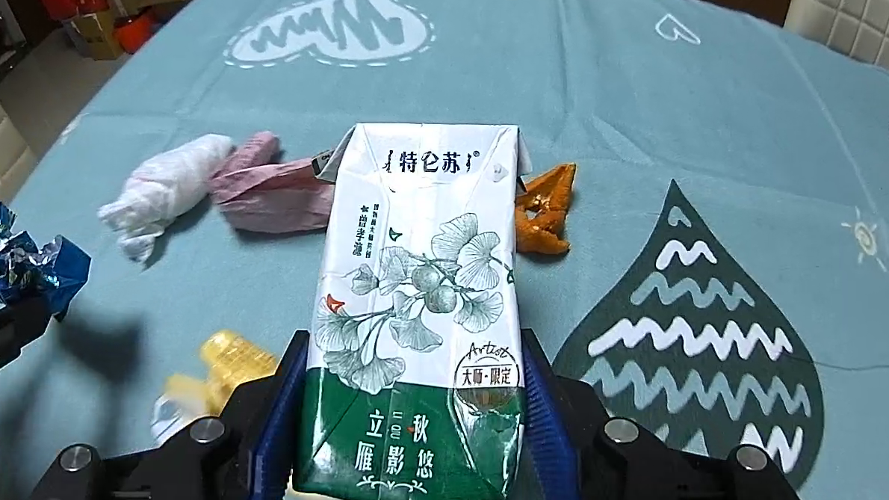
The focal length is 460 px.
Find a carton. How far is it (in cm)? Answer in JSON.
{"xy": [414, 383], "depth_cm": 9.6}
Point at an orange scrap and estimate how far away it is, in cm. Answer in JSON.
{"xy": [547, 194], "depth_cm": 21.2}
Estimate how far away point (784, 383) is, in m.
0.154
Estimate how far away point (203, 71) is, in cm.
32.0
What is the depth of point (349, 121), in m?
0.267
